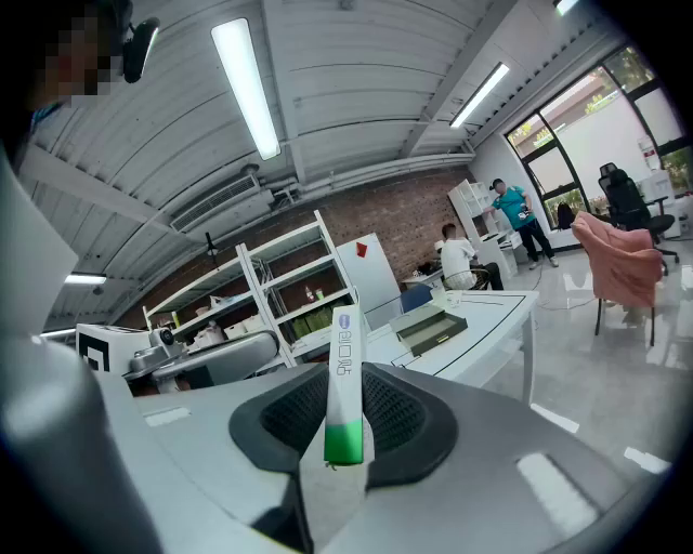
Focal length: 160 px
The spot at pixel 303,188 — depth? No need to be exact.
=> Approximately 207 cm.
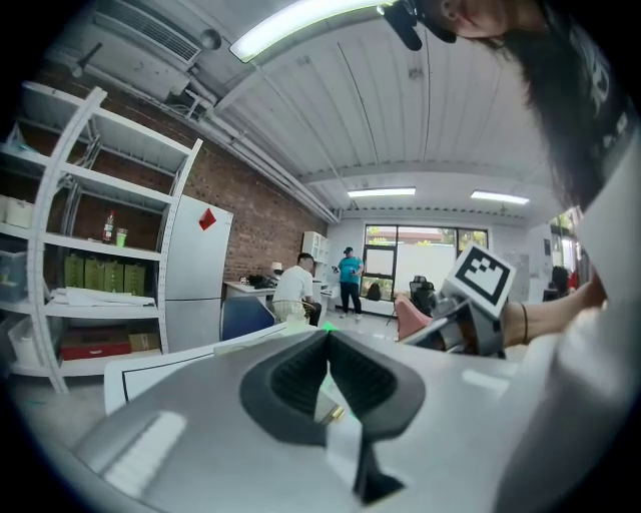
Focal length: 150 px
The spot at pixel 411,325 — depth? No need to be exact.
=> Approximately 139 cm.
